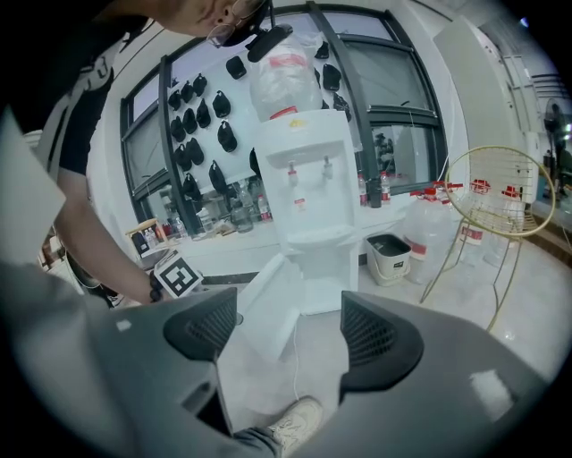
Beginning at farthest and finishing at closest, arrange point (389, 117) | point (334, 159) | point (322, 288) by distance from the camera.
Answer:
point (389, 117) > point (322, 288) > point (334, 159)

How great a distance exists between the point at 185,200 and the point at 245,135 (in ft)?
2.778

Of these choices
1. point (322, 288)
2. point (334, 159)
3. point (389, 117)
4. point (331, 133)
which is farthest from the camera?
point (389, 117)

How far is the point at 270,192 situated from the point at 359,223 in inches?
12.98

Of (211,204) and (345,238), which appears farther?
(211,204)

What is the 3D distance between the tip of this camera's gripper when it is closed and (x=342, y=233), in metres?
0.392

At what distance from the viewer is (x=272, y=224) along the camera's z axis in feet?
3.263

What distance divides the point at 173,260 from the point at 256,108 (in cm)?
57.6

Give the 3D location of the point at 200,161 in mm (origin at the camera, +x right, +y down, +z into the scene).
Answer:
(-802, -588, 1049)

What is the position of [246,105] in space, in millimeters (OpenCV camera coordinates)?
(-349, -1003, 881)

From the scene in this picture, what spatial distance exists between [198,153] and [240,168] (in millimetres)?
439

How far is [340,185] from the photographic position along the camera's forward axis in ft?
1.421

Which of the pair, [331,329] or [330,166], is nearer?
[330,166]

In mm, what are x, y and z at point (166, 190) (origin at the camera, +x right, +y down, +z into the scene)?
(-1348, -384, 1183)

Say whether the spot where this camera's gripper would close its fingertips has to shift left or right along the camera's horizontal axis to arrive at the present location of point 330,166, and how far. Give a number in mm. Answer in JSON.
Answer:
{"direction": "right", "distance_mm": 134}

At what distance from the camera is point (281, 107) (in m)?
0.389

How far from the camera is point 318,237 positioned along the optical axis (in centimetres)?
45.8

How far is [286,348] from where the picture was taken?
493mm

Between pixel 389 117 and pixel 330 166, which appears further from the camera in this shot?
pixel 389 117

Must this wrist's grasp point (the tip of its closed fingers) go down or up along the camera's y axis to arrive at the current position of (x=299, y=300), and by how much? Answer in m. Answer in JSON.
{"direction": "down", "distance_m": 0.331}

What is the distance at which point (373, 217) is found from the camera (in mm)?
768

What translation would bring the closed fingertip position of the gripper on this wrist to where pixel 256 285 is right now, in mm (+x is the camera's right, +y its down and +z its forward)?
(-90, 135, 289)

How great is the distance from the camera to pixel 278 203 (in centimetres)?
44.7

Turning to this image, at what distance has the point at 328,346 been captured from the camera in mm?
457

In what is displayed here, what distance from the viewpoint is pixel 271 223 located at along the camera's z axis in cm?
103.1

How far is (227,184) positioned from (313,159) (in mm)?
973

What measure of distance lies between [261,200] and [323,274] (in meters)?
0.678
